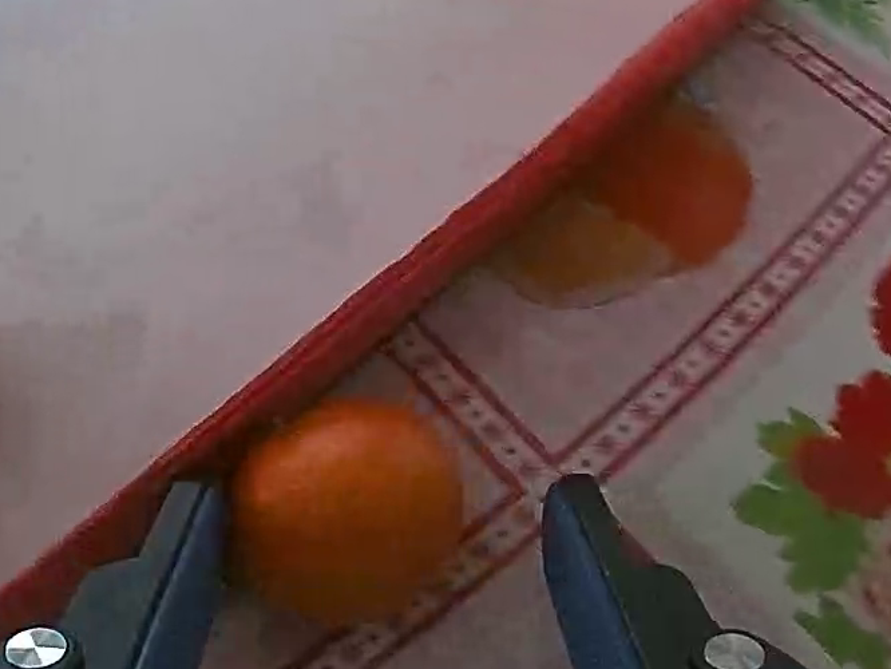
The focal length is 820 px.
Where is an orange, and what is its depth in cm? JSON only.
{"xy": [344, 510], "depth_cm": 11.2}
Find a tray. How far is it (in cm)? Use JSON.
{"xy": [195, 92], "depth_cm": 19.3}
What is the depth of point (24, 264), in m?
0.174
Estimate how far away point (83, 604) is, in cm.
8.6
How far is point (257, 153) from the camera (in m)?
0.181
